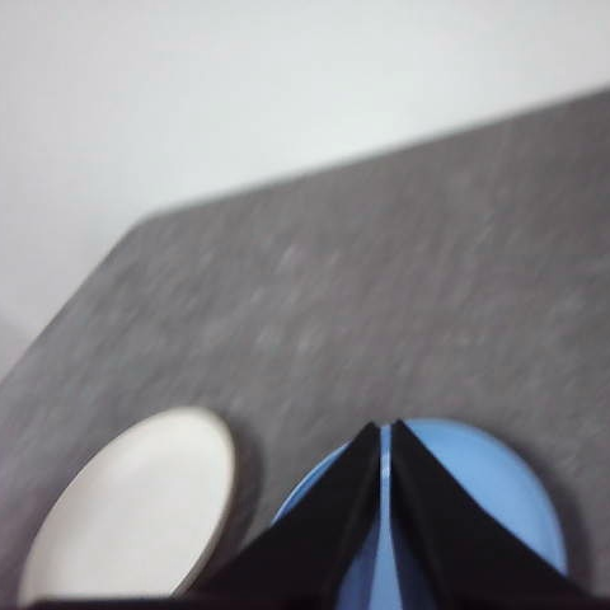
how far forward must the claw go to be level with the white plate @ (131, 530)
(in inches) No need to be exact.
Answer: 11
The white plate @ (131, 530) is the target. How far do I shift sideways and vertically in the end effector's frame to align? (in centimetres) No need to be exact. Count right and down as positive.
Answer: (-21, 28)
